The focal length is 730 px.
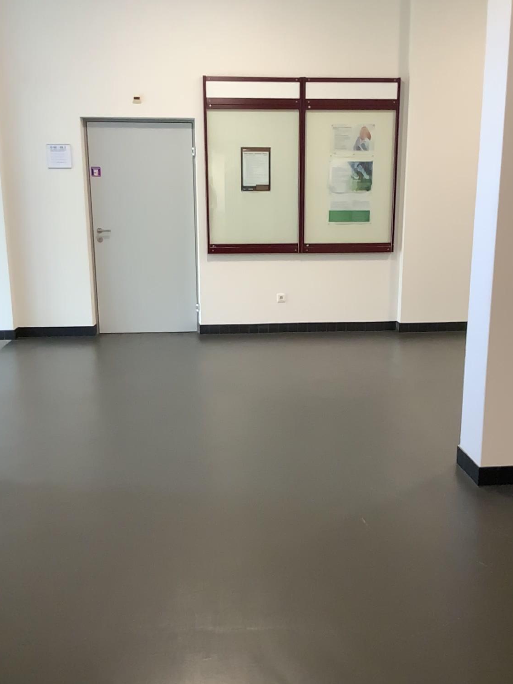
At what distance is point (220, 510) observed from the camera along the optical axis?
3.26 m

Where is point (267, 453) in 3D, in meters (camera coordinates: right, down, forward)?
(0.06, 0.60, 3.96)

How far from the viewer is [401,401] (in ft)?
15.8

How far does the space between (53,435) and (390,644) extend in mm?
2528

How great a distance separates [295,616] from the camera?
8.08ft

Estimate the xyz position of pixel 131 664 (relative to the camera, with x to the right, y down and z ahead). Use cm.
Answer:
(-38, 99, 222)

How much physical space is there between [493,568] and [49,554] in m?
1.73

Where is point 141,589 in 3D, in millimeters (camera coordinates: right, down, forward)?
(-415, 895, 2630)

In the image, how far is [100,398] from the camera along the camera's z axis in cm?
494

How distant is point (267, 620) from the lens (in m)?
2.44

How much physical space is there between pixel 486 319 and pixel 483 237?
38 centimetres

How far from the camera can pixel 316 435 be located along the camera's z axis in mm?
4210

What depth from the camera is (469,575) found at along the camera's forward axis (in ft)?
8.88

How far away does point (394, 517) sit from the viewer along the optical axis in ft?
10.5

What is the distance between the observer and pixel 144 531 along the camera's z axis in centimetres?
306
